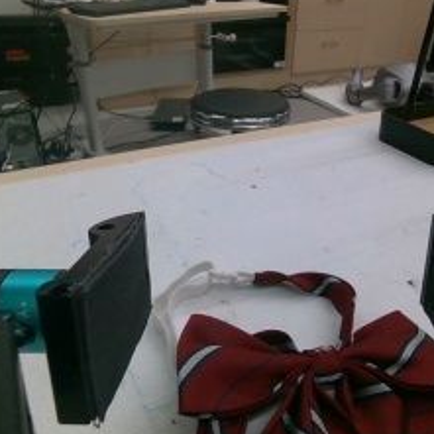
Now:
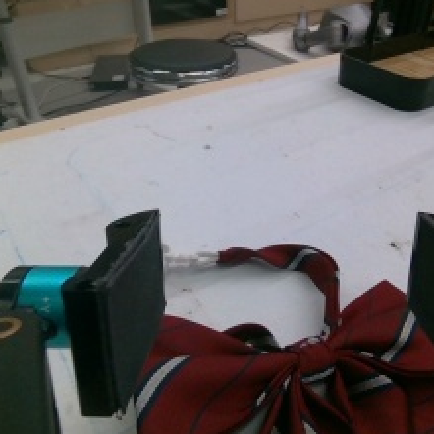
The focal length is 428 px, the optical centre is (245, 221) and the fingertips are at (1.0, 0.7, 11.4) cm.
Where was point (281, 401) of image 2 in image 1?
[294, 392]
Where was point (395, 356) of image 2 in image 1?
[397, 371]
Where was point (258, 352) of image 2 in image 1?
[279, 352]
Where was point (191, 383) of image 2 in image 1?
[222, 366]
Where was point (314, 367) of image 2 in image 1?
[325, 369]
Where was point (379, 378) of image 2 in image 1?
[381, 385]
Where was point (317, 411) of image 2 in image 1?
[323, 404]
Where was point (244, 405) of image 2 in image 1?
[263, 391]
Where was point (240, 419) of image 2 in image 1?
[258, 400]
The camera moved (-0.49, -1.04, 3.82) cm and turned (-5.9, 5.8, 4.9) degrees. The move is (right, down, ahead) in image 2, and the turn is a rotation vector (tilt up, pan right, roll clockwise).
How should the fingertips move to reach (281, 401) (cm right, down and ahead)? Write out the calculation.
Match in image 1: (294, 392)
Lens distortion: small
Corrected for the turn = (294, 392) rotated by (5.9, -5.8, -4.9) degrees = (262, 339)
Shift in y = 339 - 401 = -62 px
Pixels from centre = 339 - 221 = 118 px
Depth = (focal length * move down - pixels from centre * move ahead) / shift = (428 * (-1.04) - 118 * 3.82) / (-62) = (-445.12 - 450.76) / (-62) = -895.88 / (-62) = 14.4 cm
Right of the camera = (x - centre x) * depth / focal length = (281 - 245) * 14.4 / 428 = 1.2 cm
Down from the camera = (y - centre y) * depth / focal length = (401 - 221) * 14.4 / 428 = 6.1 cm
Offset = (right, down, depth) - fingertips = (1.2, 6.1, 14.4) - (1.0, 0.7, 11.4) = (0.2, 5.4, 3.0) cm
If I closed now, would that point be between the fingertips? no
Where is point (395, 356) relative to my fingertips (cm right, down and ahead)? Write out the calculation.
Match in image 1: (397, 371)
Lens distortion: small
Corrected for the turn = (397, 371) rotated by (5.9, -5.8, -4.9) degrees = (356, 309)
Shift in y = 309 - 356 = -47 px
Pixels from centre = 309 - 221 = 88 px
Depth = (focal length * move down - pixels from centre * move ahead) / shift = (428 * (-1.04) - 88 * 3.82) / (-47) = (-445.12 - 336.16) / (-47) = -781.28 / (-47) = 16.6 cm
Right of the camera = (x - centre x) * depth / focal length = (395 - 245) * 16.6 / 428 = 5.8 cm
Down from the camera = (y - centre y) * depth / focal length = (356 - 221) * 16.6 / 428 = 5.2 cm
Offset = (right, down, depth) - fingertips = (5.8, 5.2, 16.6) - (1.0, 0.7, 11.4) = (4.8, 4.5, 5.2) cm
If I closed now, would that point be between the fingertips? no
